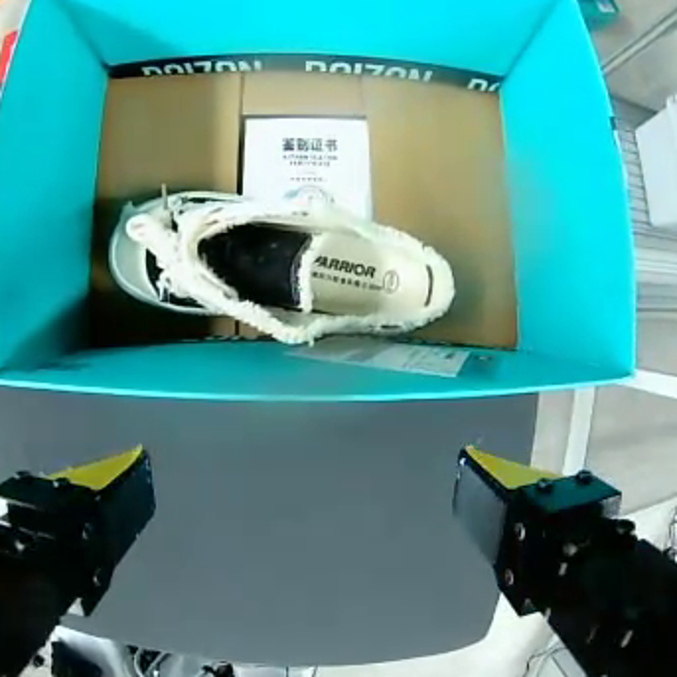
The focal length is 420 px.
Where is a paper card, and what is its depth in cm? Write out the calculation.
Position in the image: (295, 156)
Endpoints: (244, 162), (370, 168)
Apparent size = √((370 - 244)² + (168 - 162)²) = 126 px
True size ≈ 11.0 cm
Distance from the camera = focal length · true size / apparent size = 420 · 11.0 / 126 = 36.7 cm
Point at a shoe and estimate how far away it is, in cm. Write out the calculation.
Position in the image: (302, 271)
Endpoints: (278, 339), (286, 201)
Apparent size = √((286 - 278)² + (339 - 201)²) = 138 px
True size ≈ 8.2 cm
Distance from the camera = focal length · true size / apparent size = 420 · 8.2 / 138 = 25.0 cm
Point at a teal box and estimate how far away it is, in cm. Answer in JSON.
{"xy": [97, 24], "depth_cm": 24.9}
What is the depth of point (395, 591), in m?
0.354
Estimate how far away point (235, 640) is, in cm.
35.3
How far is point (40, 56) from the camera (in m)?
0.215
